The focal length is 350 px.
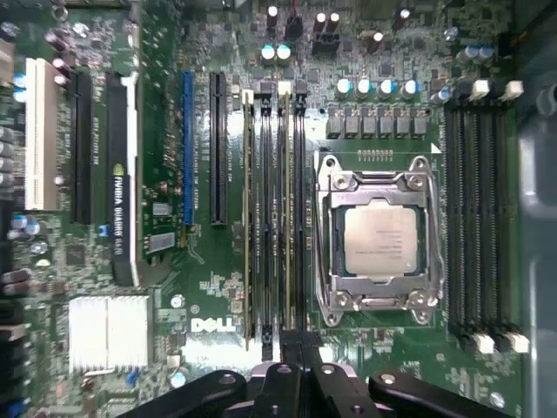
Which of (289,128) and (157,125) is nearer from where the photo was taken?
(157,125)

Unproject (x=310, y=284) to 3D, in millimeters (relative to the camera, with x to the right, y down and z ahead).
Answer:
(20, 42, 208)

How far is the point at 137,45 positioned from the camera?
0.456ft

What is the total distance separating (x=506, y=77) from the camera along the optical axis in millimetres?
216

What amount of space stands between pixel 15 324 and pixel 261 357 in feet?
0.478

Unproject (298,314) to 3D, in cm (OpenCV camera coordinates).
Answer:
(1.3, 6.0, 20.6)

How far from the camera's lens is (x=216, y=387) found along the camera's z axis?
0.098 metres

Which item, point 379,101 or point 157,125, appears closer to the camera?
point 157,125

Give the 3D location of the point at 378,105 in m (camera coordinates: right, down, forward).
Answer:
(0.062, -0.067, 0.212)

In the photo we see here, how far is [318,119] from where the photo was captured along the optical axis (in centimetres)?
21.1

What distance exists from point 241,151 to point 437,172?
0.399ft

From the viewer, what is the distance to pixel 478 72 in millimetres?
215

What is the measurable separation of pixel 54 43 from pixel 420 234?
24.4 cm

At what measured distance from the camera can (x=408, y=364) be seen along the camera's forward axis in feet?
0.688

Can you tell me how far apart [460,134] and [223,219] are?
15.5 cm

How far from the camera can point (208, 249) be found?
0.682 ft

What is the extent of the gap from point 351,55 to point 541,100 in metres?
0.113

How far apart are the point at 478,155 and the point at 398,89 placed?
0.064m

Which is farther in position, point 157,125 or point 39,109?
point 39,109

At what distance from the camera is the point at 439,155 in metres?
0.213

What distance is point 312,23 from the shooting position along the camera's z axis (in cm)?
21.1
